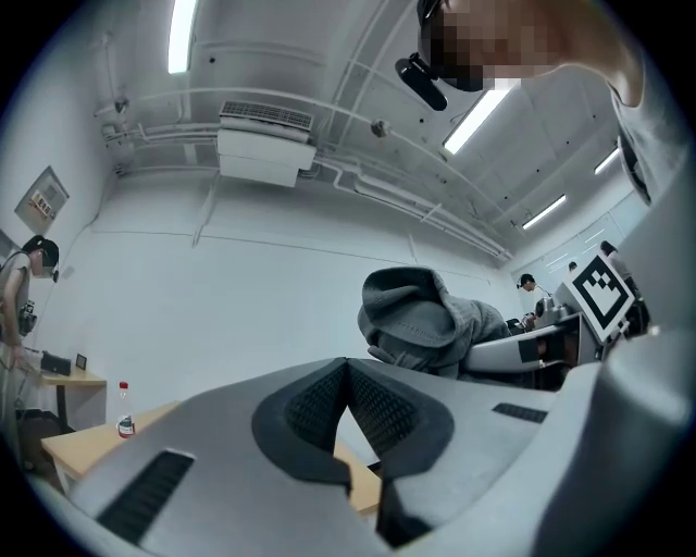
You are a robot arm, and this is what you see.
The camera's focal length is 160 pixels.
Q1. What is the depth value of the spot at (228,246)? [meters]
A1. Roughly 1.36 metres.

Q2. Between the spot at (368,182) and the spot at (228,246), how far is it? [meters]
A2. 1.60 metres

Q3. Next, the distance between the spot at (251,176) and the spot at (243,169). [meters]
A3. Best guess: 0.13 metres.

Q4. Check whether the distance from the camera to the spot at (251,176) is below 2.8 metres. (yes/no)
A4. yes

